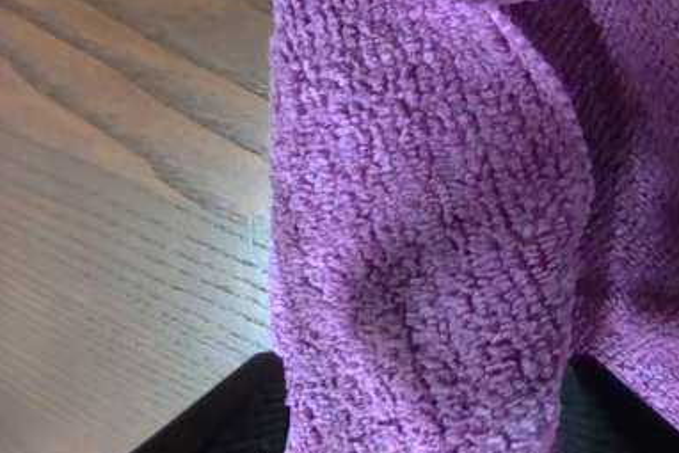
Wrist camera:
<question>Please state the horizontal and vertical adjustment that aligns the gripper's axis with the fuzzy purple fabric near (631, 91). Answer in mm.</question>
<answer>It's 36 millimeters right and 45 millimeters up in the gripper's frame.</answer>
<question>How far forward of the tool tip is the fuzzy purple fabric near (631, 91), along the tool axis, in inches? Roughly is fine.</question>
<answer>Approximately 1 inch.</answer>
